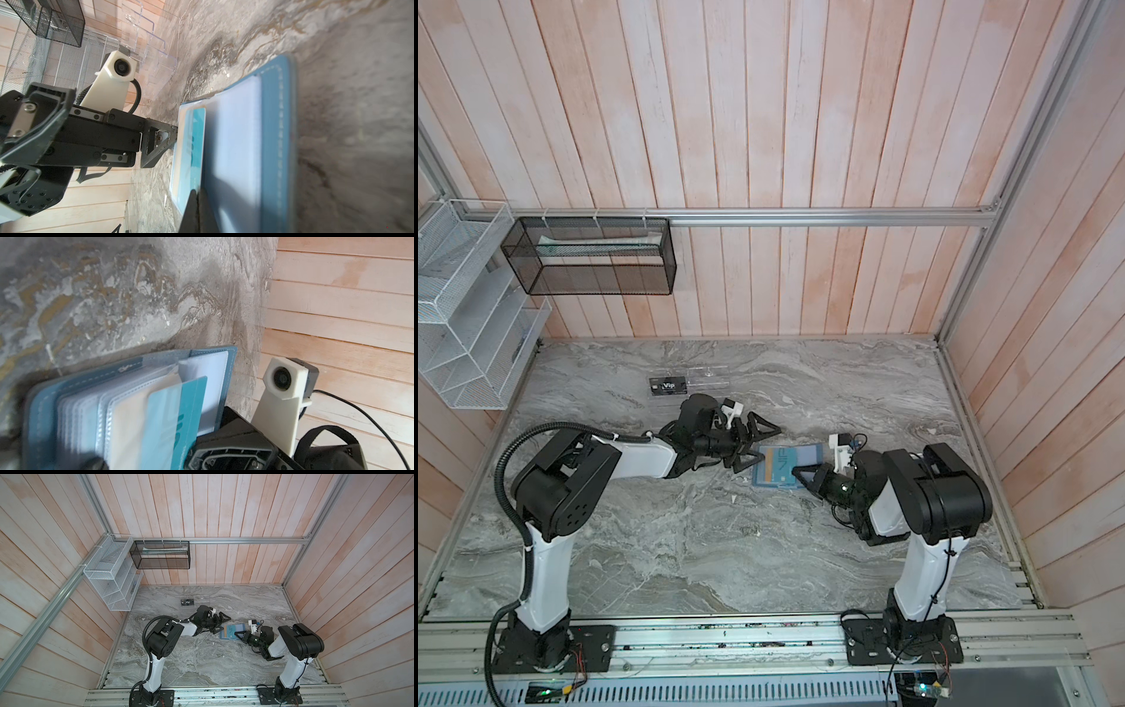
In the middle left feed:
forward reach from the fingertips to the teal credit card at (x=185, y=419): 0.05 metres.
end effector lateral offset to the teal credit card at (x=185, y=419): Left: 0.02 metres.
